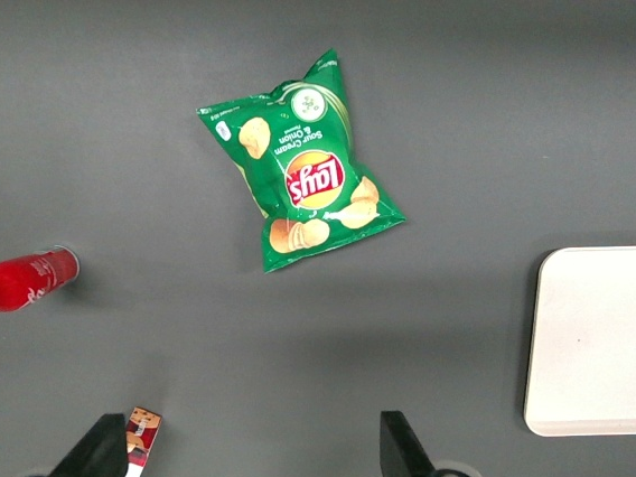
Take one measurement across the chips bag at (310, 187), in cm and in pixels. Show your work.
Real size ≈ 19.0 cm
Endpoints: (270, 93), (336, 246)
Size in pixels = √((336 − 270)² + (246 − 93)²) = 167 px
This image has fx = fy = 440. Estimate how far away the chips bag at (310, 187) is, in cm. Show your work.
Distance = focal length × real size ÷ size in pixels = 440 × 19.0 ÷ 167 = 50.1 cm
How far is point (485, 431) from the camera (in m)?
0.618
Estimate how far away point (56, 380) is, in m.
0.594
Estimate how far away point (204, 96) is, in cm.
52.3
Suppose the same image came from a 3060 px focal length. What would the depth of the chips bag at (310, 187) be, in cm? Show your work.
Distance = focal length × real size ÷ size in pixels = 3060 × 19.0 ÷ 167 = 348.1 cm
